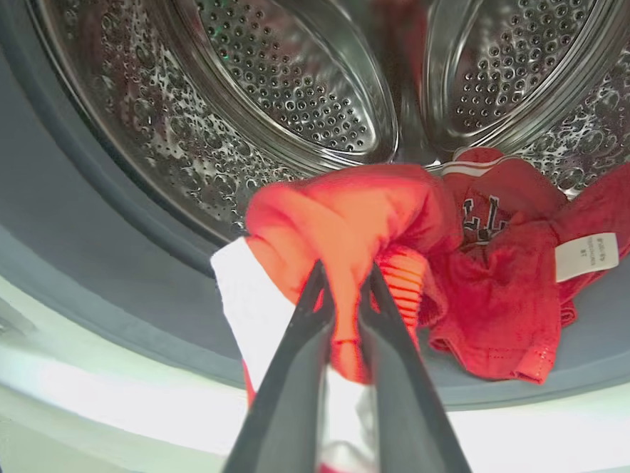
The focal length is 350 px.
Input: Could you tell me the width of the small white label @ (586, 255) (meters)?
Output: Around 0.019m across.
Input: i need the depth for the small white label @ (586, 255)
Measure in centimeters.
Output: About 17.4cm.
